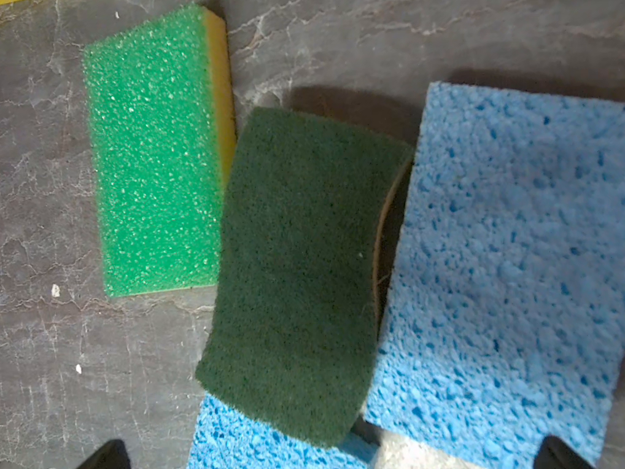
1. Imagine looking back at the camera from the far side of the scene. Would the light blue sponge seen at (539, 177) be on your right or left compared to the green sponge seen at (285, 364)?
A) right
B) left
B)
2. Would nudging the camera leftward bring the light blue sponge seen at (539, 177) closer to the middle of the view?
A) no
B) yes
A)
